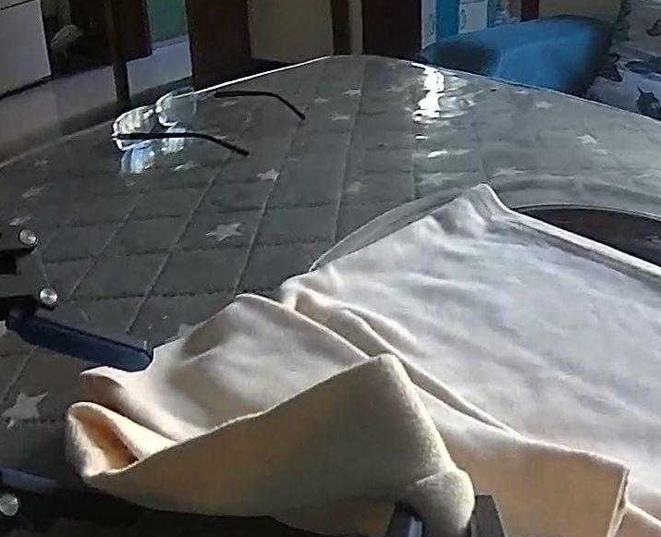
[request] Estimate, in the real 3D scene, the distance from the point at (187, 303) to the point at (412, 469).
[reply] The real-world distance between the point at (187, 303) and the point at (412, 469) is approximately 26.6 cm.
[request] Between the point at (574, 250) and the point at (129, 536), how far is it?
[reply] The point at (574, 250) lies at a distance from the point at (129, 536) of about 30.0 cm.
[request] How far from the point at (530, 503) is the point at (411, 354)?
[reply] The point at (411, 354) and the point at (530, 503) are 12.6 cm apart.
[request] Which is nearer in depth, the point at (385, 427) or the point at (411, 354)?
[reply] Measured from the camera, the closer of the point at (385, 427) and the point at (411, 354) is the point at (385, 427).
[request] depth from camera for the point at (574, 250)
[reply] The camera is separated from the point at (574, 250) by 39.8 cm.
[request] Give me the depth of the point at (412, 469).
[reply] The point at (412, 469) has a depth from the camera of 13.4 cm.
